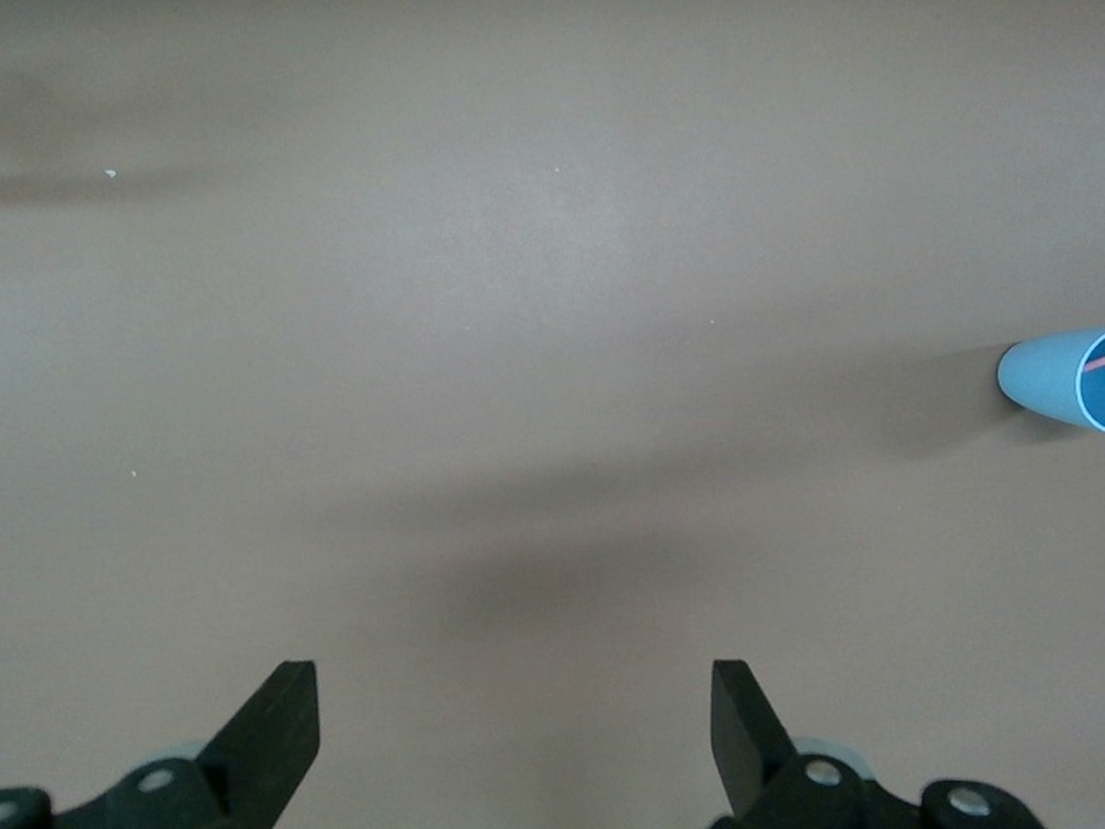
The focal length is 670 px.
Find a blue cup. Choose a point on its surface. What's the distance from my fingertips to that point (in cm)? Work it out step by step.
Where the fingertips would meet: at (515, 675), depth ≈ 16.4 cm
Blue cup: at (1054, 377), depth ≈ 50.3 cm
Forward = object depth - fingertip depth = 50.3 - 16.4 = 33.9 cm
Right of the fingertips ≈ 38.7 cm
Down from the fingertips ≈ -9.6 cm
Total distance = √(forward² + right² + down²) = √(33.9² + 38.7² + (-9.6)²) = 52.3 cm
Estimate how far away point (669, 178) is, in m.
0.546
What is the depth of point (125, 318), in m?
0.560
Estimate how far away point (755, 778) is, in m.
0.116
